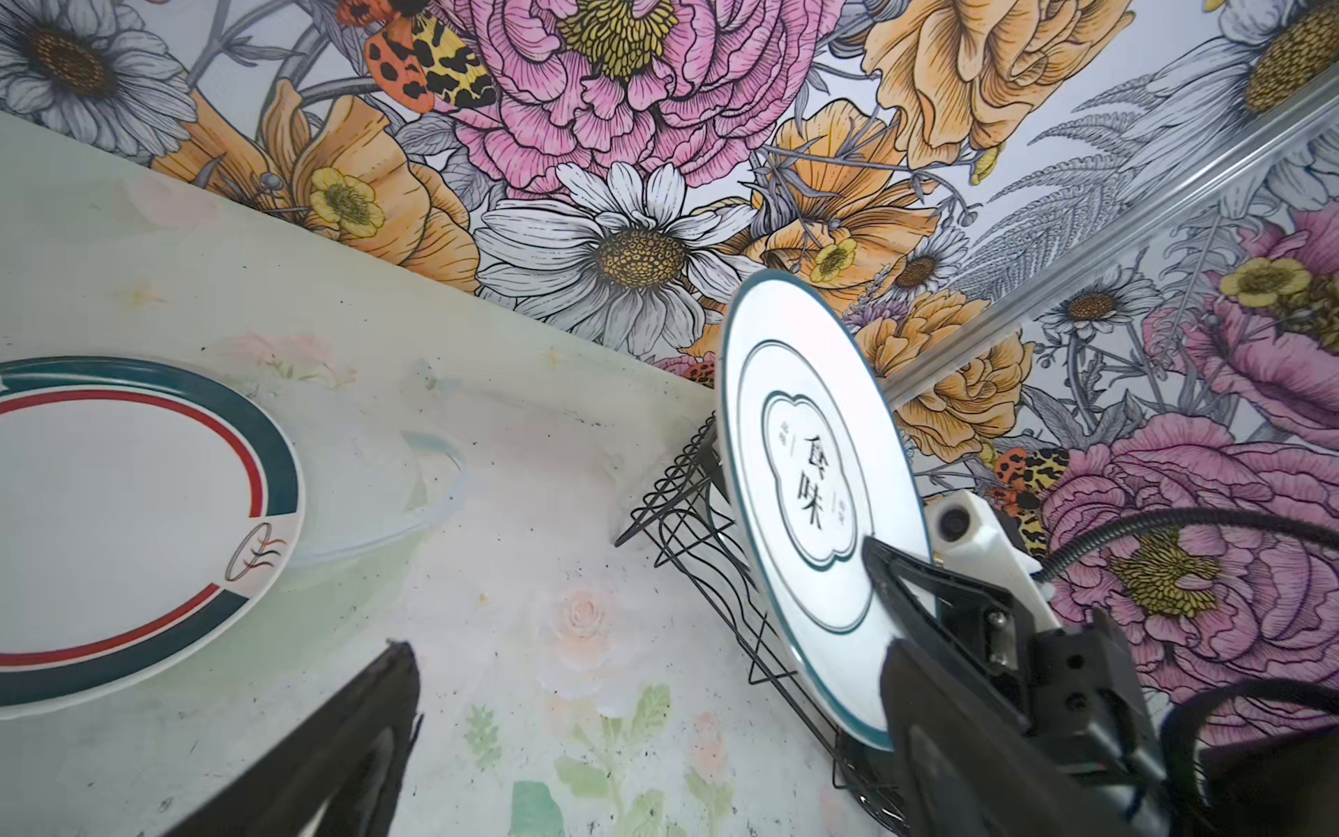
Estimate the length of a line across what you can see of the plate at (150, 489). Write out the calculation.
True span ≈ 17.5 cm
Edges: (151, 362), (151, 674)
Span in pixels = 674 - 362 = 312 px
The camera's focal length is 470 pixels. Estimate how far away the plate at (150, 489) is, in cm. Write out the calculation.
Depth = focal length · true span / span in pixels = 470 · 17.5 / 312 = 26.4 cm
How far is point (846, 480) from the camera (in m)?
0.228
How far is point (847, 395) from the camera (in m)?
0.249
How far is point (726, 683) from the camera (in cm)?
45.4
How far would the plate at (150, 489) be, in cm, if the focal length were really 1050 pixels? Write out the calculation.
Depth = focal length · true span / span in pixels = 1050 · 17.5 / 312 = 58.9 cm
